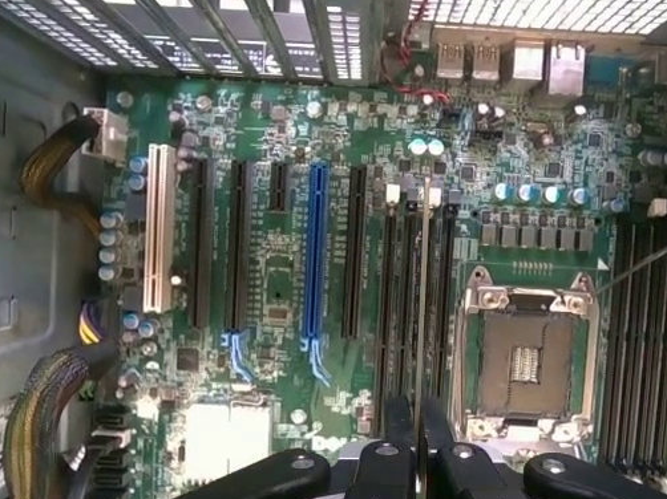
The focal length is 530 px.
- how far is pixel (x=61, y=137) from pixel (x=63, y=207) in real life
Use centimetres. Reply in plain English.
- Looks like 4.9 cm.
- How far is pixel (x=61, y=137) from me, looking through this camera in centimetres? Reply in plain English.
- Pixel (x=61, y=137) sits about 21.8 cm away.
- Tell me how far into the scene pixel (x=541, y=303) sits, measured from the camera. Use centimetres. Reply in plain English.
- About 27.1 cm from the camera.
